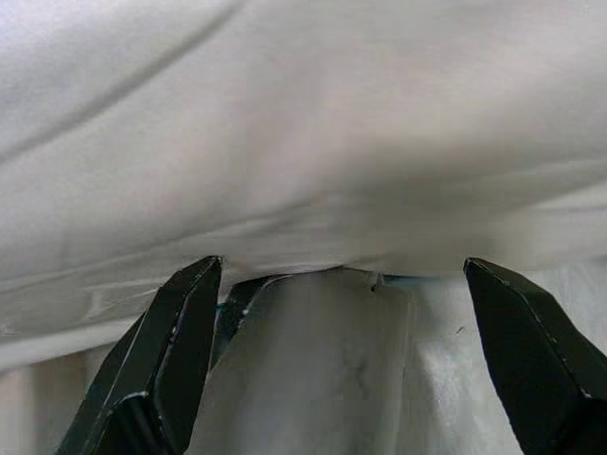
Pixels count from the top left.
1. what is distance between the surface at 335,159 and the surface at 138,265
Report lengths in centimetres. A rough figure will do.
6 cm.
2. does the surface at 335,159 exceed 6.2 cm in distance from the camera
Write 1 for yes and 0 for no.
1
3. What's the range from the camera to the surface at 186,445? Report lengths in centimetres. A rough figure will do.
8 cm.
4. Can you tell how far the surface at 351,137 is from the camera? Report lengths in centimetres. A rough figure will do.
8 cm.
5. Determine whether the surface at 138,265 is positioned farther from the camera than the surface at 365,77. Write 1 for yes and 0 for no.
1
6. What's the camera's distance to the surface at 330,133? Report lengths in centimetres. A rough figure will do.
8 cm.
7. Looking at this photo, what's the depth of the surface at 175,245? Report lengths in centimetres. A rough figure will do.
9 cm.
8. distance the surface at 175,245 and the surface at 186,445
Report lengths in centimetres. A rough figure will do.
4 cm.
